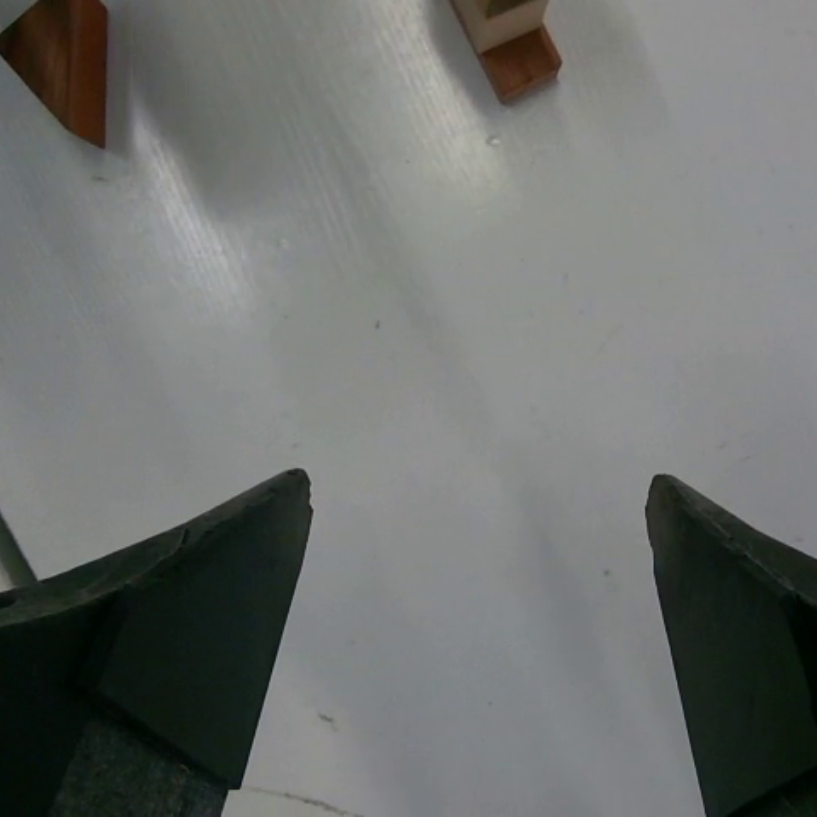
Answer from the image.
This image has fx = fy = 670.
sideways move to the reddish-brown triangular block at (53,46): Left: 0.172 m.
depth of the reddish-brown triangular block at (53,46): 0.259 m.
